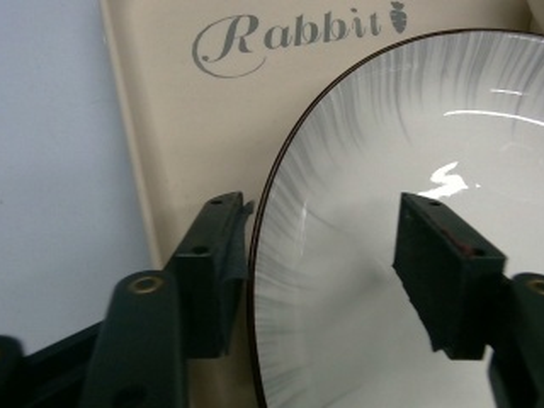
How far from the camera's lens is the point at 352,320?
9.7 cm

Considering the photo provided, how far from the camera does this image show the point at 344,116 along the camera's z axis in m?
0.103

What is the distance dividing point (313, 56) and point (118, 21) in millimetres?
79

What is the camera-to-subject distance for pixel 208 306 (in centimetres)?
7.1

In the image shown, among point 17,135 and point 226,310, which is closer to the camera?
point 226,310

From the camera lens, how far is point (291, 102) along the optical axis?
0.470 ft

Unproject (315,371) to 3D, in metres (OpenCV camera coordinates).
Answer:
(0.011, 0.041, 0.090)

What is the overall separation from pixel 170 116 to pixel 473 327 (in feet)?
0.376

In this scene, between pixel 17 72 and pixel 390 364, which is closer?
pixel 390 364

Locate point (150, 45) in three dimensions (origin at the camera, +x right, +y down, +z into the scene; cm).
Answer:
(-4.8, -6.3, 14.6)

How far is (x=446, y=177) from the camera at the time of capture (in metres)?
0.124

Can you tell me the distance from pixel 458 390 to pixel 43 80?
168mm

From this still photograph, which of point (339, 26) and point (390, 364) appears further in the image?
point (339, 26)

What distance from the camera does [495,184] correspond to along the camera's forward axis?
13.1 cm

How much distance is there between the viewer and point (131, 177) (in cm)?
12.6

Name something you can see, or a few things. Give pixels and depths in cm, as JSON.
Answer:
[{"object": "tray", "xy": [172, 109], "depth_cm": 13.6}, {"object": "plate", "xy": [476, 170], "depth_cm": 12.8}]

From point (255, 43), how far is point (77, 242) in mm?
102

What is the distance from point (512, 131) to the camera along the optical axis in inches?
5.24
